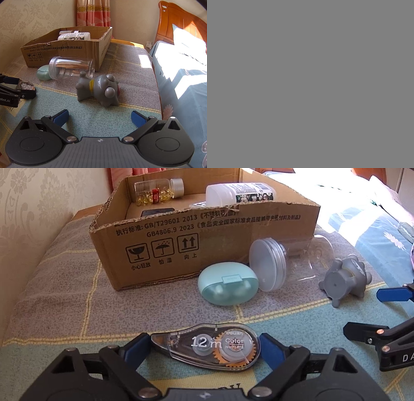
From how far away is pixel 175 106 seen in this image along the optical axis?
46.1cm

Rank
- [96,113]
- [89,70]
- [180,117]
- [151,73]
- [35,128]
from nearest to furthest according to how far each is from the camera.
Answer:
[35,128], [96,113], [89,70], [151,73], [180,117]

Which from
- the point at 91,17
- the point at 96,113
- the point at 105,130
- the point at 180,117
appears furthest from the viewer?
the point at 91,17

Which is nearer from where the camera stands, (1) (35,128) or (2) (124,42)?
(1) (35,128)

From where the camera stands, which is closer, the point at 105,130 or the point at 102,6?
the point at 105,130

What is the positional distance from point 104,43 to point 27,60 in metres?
0.239

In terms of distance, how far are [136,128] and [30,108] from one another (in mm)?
197

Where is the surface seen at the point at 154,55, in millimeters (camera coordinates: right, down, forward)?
(680, -405, 1007)

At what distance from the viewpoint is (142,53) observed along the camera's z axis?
330 millimetres

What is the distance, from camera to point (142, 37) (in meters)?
1.170

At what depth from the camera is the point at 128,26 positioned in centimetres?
111.2

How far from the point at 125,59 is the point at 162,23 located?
44.23 inches

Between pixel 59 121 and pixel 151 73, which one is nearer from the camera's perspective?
pixel 59 121

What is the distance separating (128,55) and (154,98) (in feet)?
0.609

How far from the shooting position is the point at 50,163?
3.2cm

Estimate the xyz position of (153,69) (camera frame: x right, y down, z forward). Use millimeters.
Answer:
(621, -221, 971)

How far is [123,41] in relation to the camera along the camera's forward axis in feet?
1.351

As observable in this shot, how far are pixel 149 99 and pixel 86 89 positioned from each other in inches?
4.89

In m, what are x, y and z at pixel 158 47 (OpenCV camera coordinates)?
(0.696, -0.488, 0.925)

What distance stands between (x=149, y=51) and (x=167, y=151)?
1.546m

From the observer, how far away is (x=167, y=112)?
0.534 m

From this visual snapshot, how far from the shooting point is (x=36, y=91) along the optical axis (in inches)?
7.17

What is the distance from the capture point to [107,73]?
228 millimetres
